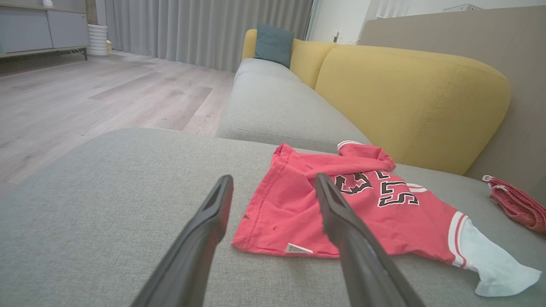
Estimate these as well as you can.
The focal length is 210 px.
**Question:** Report the depth value at the surface at (199,25). Give it in centimetres.
**Answer:** The camera is separated from the surface at (199,25) by 311cm.

**Question:** The surface at (93,207) is how far from the camera in centimetres?
**Answer:** Along the camera's viewing axis, the surface at (93,207) is 24cm out.

**Question:** Checking: how far is the surface at (388,187) from my camera right now in centimetres?
**Answer:** The camera's distance to the surface at (388,187) comes out to 35cm.

